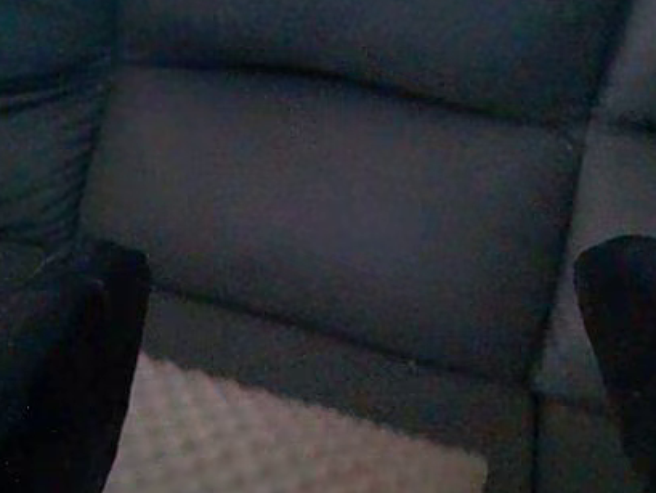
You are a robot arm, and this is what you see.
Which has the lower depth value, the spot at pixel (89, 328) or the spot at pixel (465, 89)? the spot at pixel (89, 328)
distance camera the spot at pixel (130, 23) 671 millimeters
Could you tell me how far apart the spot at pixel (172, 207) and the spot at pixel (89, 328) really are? 614 millimeters
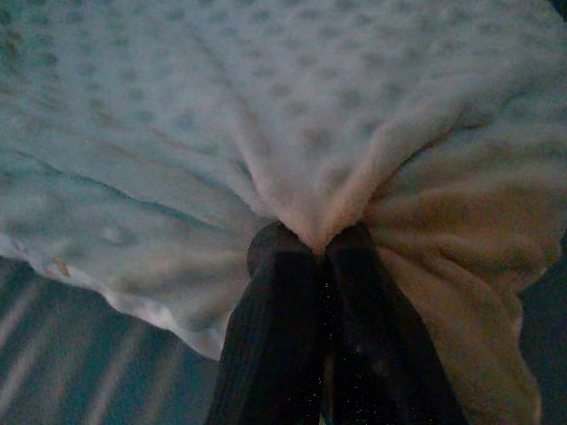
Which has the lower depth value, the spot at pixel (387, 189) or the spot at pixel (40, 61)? the spot at pixel (387, 189)
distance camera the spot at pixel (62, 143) 119 millimeters
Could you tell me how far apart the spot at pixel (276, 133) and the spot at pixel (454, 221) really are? 57 millimeters
